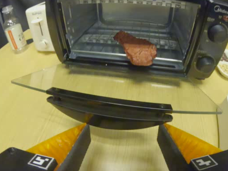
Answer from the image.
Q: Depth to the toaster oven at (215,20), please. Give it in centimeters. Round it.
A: Roughly 16 centimeters.
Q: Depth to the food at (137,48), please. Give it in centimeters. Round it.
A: Roughly 26 centimeters.
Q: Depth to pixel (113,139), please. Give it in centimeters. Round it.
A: Roughly 20 centimeters.
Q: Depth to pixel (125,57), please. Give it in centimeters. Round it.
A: Roughly 30 centimeters.
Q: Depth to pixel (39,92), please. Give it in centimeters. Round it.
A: Roughly 29 centimeters.
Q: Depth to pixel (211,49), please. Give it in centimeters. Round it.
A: Roughly 21 centimeters.
